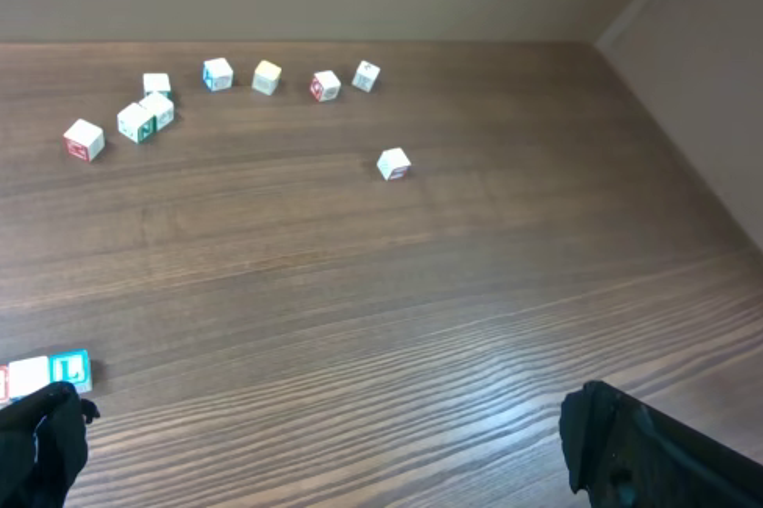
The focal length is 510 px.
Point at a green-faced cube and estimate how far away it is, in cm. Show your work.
Location: (69, 364)
Edges: (50, 372), (89, 372)
Size in pixels = 89 - 50 = 39 px
True size ≈ 3.2 cm
Distance from the camera = focal length × true size / size in pixels = 510 × 3.2 / 39 = 41.8 cm
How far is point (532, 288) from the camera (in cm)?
66.4
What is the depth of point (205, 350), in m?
0.509
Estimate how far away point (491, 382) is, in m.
0.577
